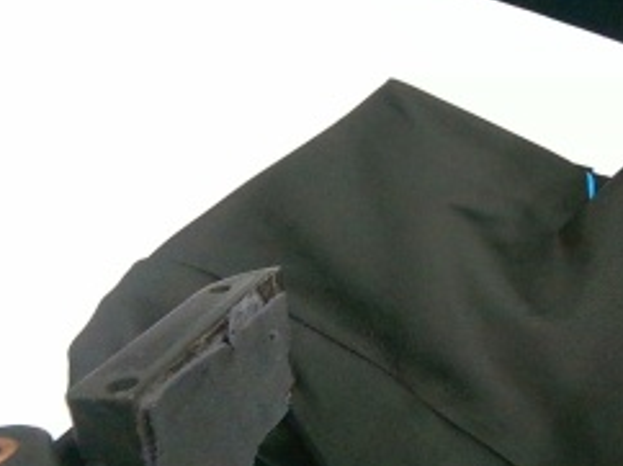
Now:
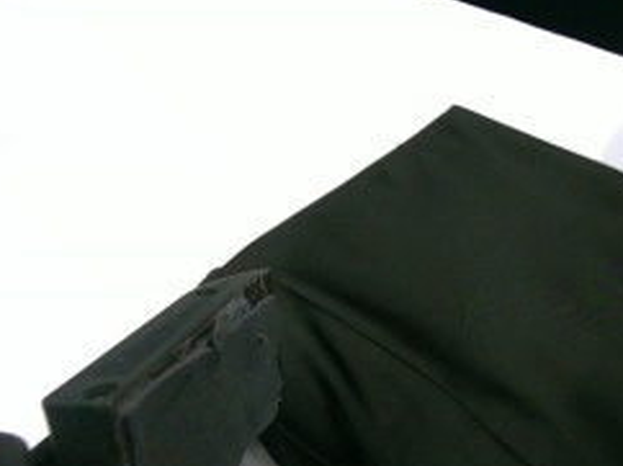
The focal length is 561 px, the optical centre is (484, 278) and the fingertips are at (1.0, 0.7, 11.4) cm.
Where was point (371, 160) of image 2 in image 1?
[312, 135]
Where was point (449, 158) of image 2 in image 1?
[389, 135]
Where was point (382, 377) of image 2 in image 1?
[318, 361]
